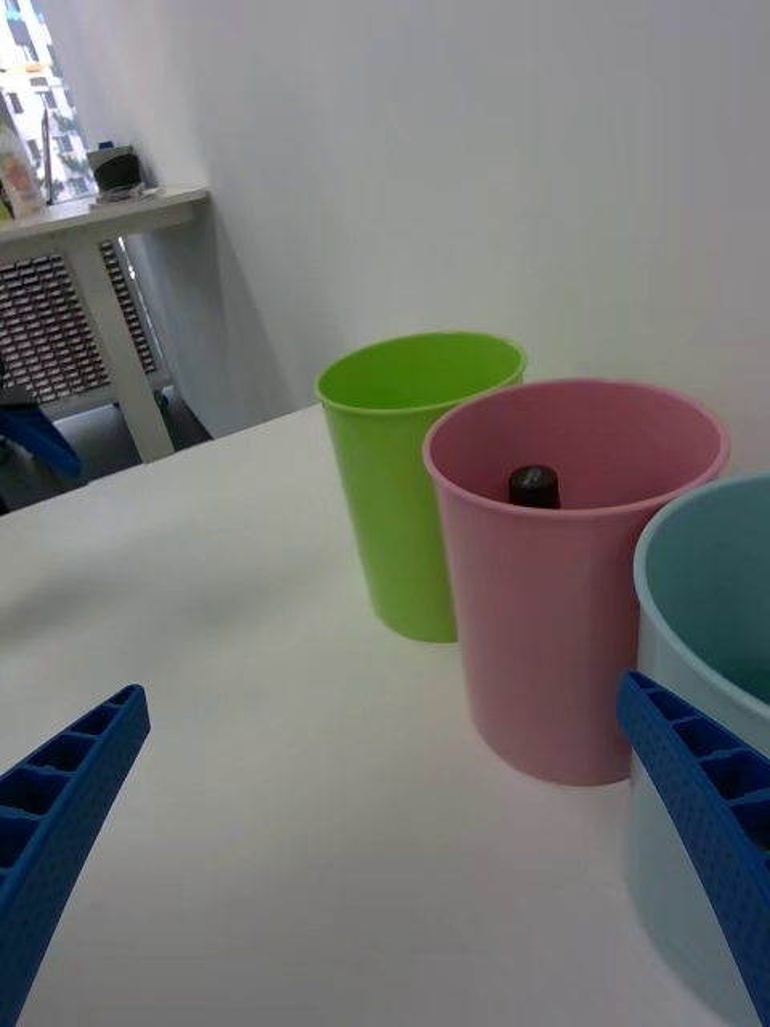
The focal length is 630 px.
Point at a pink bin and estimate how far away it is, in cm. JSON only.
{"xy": [554, 642], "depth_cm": 35.8}
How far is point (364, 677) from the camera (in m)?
0.55
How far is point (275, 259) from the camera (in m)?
1.20
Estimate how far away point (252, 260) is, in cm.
131.4
